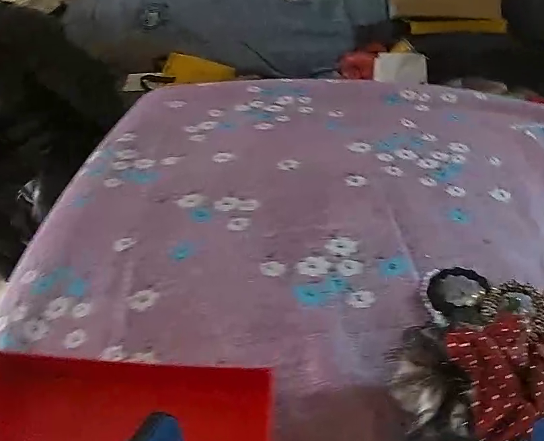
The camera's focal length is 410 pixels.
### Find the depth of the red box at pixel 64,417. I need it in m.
0.258 meters

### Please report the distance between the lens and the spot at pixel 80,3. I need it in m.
1.609 meters

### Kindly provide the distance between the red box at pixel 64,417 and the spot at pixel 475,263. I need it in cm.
37.3 centimeters

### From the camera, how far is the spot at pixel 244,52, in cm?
152.8 centimeters

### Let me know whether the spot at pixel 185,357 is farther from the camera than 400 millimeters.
no

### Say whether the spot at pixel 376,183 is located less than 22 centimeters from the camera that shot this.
no

